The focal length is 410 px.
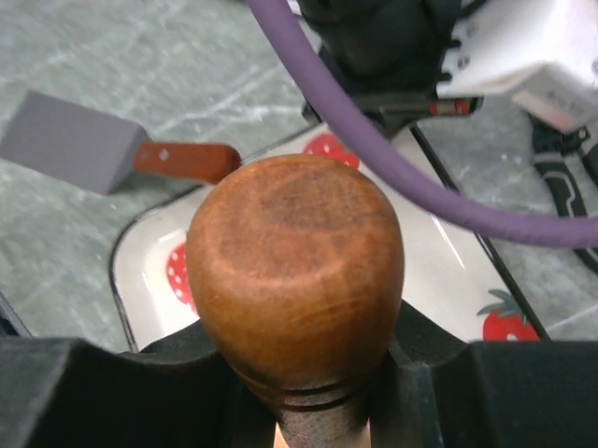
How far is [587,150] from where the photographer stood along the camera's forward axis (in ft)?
0.90

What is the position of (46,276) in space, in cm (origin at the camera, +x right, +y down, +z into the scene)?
(-21.2, 4.5, 36.4)

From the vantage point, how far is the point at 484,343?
0.03 meters

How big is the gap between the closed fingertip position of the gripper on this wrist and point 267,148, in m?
0.21

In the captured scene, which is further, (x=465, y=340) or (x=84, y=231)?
(x=84, y=231)

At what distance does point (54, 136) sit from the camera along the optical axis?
0.40 m

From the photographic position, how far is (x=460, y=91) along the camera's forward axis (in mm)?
178

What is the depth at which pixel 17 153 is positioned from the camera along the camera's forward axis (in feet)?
1.32

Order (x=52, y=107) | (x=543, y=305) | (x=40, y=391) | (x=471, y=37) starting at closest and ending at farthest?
(x=40, y=391)
(x=471, y=37)
(x=543, y=305)
(x=52, y=107)

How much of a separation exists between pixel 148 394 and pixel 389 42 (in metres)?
0.18

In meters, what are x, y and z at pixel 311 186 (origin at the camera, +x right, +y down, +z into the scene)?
(0.002, -0.006, 0.065)

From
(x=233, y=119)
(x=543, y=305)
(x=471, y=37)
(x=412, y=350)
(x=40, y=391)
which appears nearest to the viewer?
(x=40, y=391)

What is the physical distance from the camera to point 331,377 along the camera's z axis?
0.07 meters

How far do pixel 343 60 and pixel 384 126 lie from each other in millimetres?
77

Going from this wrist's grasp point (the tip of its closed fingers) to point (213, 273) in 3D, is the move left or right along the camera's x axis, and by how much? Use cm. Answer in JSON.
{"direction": "left", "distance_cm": 2.2}

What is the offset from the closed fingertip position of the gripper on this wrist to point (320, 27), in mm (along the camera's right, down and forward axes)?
(0, -110, 39)

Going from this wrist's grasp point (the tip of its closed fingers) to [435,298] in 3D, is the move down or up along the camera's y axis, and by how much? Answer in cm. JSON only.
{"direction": "down", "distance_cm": 3.5}

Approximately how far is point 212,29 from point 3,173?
23.6 cm

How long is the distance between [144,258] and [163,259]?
17 mm

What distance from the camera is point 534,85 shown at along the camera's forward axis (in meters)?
0.16

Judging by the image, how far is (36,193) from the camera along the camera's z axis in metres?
0.39

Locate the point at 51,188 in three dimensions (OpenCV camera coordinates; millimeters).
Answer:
(-220, -32, 386)

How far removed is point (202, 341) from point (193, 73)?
351 mm

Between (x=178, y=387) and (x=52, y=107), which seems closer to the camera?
(x=178, y=387)

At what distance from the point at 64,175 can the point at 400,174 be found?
379mm

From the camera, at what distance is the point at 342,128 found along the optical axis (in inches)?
3.39

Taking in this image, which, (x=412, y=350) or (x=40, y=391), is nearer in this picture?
(x=40, y=391)
